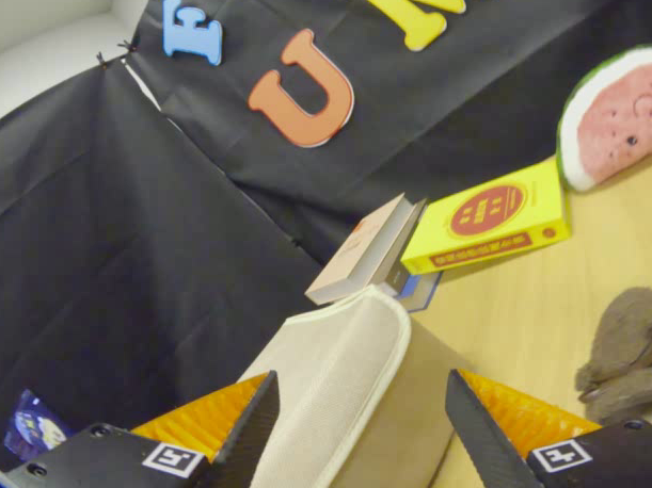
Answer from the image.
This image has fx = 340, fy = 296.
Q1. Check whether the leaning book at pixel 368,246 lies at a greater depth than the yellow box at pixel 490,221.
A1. Yes

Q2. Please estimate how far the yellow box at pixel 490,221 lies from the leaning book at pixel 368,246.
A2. 0.235m

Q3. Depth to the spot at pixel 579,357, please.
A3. 0.226m

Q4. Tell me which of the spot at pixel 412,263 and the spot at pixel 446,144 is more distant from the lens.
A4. The spot at pixel 446,144

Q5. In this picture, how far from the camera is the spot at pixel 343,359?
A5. 0.242m

